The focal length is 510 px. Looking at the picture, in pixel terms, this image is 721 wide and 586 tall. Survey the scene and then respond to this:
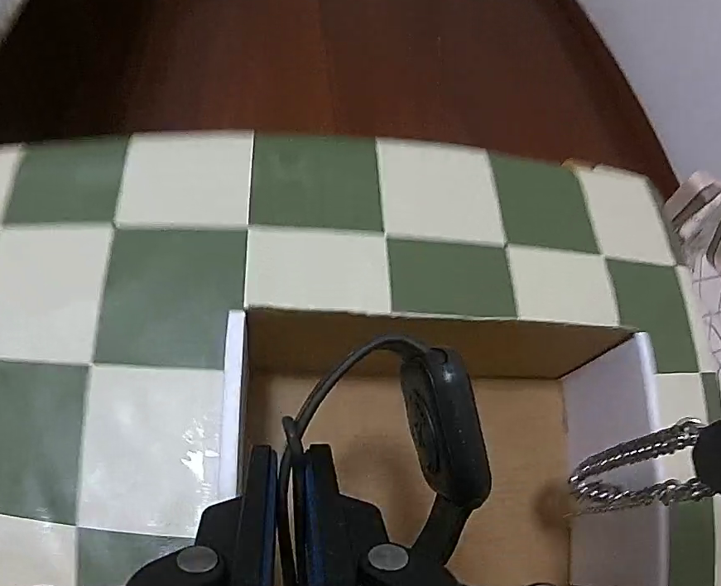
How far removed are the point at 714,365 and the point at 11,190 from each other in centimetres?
48.8

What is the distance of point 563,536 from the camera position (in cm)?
23.2

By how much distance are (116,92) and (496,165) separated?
0.831m

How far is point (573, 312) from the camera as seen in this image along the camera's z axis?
0.954 feet

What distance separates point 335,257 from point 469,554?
0.169 metres

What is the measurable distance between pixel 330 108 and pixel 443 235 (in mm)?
715

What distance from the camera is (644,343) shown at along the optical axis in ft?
0.672

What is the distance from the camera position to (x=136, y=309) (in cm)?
23.8

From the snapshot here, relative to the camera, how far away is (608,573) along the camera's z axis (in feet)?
0.637

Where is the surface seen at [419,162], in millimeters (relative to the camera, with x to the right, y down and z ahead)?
(38, -82, 313)

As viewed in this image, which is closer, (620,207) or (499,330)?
(499,330)

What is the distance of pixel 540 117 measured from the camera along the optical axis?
3.456 feet

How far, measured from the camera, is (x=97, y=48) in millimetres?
902

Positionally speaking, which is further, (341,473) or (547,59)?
(547,59)

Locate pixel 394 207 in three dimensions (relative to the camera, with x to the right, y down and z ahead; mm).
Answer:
(20, -50, 294)

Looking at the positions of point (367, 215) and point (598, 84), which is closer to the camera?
point (367, 215)

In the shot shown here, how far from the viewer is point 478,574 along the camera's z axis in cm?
21.7
